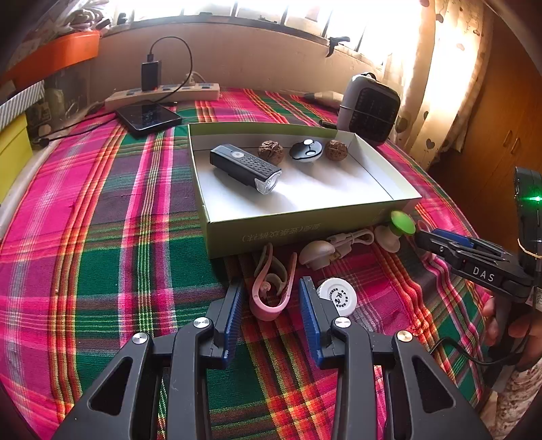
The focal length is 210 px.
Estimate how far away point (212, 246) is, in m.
0.125
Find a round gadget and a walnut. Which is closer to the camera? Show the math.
Round gadget: at (307, 150), depth ≈ 23.3 cm
Walnut: at (270, 150), depth ≈ 20.7 cm
Comparison: 20.7 < 23.3
Closer: walnut
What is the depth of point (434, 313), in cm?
14.3
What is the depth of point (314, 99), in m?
0.496
